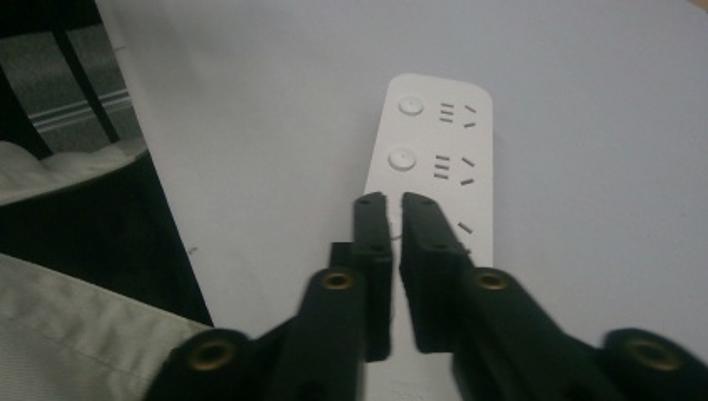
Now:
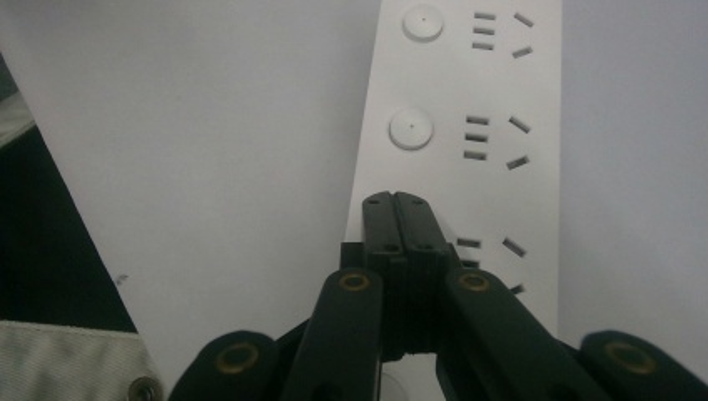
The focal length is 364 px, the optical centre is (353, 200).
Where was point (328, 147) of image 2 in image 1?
[345, 180]
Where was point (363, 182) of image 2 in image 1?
[371, 188]
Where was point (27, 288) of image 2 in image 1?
[109, 265]
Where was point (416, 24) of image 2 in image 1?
[407, 105]
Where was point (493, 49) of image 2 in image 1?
[452, 122]
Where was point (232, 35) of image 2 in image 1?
[287, 111]
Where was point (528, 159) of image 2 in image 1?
[473, 180]
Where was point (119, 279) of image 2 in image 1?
[191, 250]
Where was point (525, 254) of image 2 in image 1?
[472, 232]
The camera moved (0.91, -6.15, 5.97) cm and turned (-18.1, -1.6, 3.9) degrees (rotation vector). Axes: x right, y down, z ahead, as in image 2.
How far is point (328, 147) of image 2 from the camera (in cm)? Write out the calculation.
Match in image 1: (345, 180)
Lens distortion: small
Corrected for the turn = (345, 180) rotated by (18.1, 1.6, -3.9) degrees = (349, 59)
Shift in y = 59 − 147 = -88 px
Pixels from centre = 59 − 200 = -141 px
Depth = (focal length × move down − pixels from centre × move ahead) ÷ shift = (364 × (-6.15) − (-141) × 5.97) ÷ (-88) = (-2238.6 − (-841.77)) ÷ (-88) = -1396.83 ÷ (-88) = 15.9 cm
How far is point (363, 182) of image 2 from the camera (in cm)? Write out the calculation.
Match in image 1: (371, 188)
Lens distortion: small
Corrected for the turn = (371, 188) rotated by (18.1, 1.6, -3.9) degrees = (378, 66)
Shift in y = 66 − 182 = -116 px
Pixels from centre = 66 − 200 = -134 px
Depth = (focal length × move down − pixels from centre × move ahead) ÷ shift = (364 × (-6.15) − (-134) × 5.97) ÷ (-116) = (-2238.6 − (-799.98)) ÷ (-116) = -1438.62 ÷ (-116) = 12.4 cm
